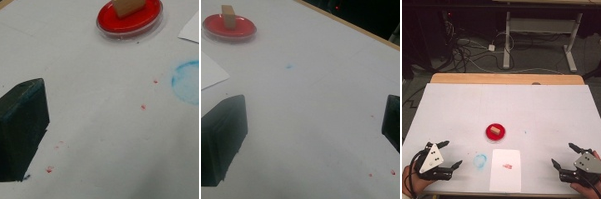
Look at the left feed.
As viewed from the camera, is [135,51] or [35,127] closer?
[35,127]

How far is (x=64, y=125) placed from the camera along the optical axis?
187 millimetres

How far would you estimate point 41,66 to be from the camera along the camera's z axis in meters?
0.253

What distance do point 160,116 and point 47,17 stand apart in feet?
0.837

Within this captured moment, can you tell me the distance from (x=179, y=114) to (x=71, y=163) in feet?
0.313

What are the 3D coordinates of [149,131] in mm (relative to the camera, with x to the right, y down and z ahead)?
(40, 26, 158)

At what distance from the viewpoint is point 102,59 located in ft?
0.738

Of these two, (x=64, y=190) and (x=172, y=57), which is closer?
(x=64, y=190)

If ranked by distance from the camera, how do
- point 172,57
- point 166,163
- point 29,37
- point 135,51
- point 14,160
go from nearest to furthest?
point 14,160 < point 166,163 < point 172,57 < point 135,51 < point 29,37

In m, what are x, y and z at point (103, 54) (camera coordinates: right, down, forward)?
(0.005, -0.051, 0.230)

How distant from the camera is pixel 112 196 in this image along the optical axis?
0.452 feet

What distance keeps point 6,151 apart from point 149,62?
163mm

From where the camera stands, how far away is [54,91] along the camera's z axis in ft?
0.717

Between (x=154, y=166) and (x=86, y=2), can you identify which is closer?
(x=154, y=166)

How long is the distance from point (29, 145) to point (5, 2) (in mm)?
483

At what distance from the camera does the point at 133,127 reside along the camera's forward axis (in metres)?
0.164

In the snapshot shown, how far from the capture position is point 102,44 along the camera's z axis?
0.241 meters

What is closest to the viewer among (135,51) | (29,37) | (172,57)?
(172,57)

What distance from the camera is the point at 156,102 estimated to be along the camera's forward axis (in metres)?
0.171

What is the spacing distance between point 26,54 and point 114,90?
0.150 meters

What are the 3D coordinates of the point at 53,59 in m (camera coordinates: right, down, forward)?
(-0.056, -0.050, 0.254)

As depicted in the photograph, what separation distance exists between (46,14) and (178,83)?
253 mm

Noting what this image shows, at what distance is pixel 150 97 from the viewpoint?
0.578 feet
